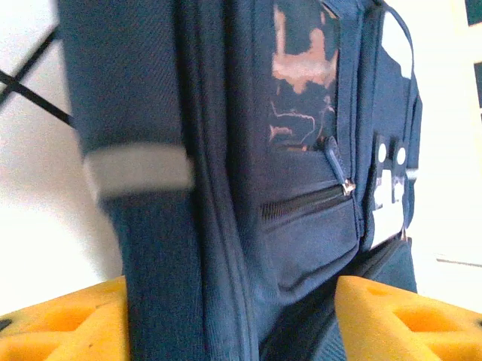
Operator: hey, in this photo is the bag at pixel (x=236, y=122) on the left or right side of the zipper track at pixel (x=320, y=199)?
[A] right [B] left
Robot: B
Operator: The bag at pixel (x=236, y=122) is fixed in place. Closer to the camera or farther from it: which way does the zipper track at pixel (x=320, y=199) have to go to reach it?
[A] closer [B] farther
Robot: A
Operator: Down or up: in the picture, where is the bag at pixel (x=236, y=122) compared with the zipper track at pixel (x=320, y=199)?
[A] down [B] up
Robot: B
